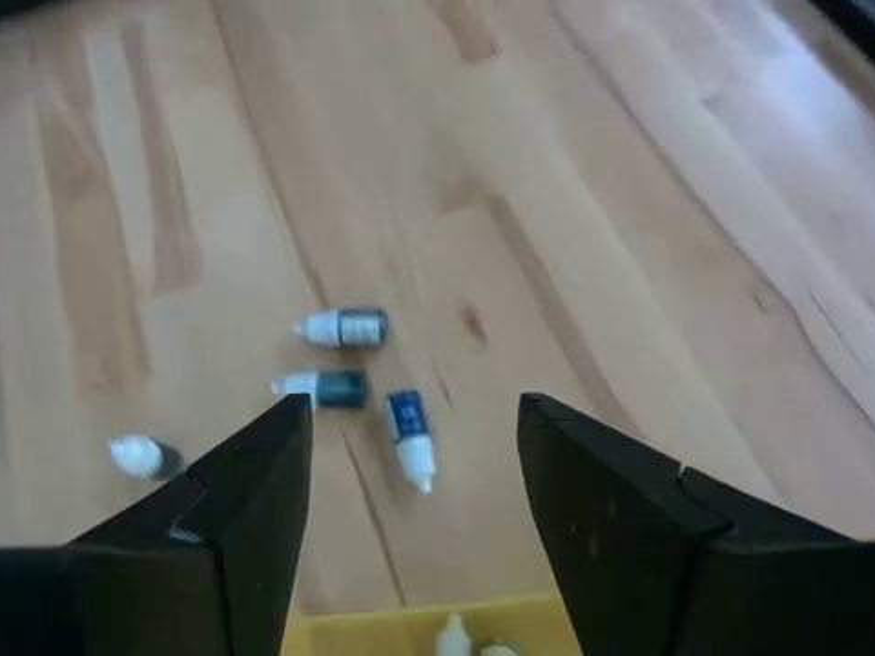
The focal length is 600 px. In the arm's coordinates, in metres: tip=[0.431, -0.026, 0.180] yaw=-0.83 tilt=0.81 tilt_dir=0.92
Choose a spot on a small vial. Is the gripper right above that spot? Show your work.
Small vial: at (403, 401)
Going straight down, the gripper lands at: (469, 530)
Error right in the picture ≈ -0.027 m
Error up in the picture ≈ 0.057 m
Picture right, in the arm's axes = (cos(yaw), sin(yaw)) = (cos(-0.83), sin(-0.83)) = (0.675, -0.738)
Picture up, in the arm's axes = (-sin(yaw), cos(yaw)) = (0.738, 0.675)
Move = error right * picture right + error up * picture up = -0.027 * (0.675, -0.738) + 0.057 * (0.738, 0.675) = (0.024, 0.058) m
Target = tip + move = (0.431, -0.026) + (0.024, 0.058) = (0.455, 0.032) m
Length of the move = sqrt(0.024^2 + 0.058^2) = 0.063 m
Lined up (within 0.02 m)? 0.063 >= 0.02, so no
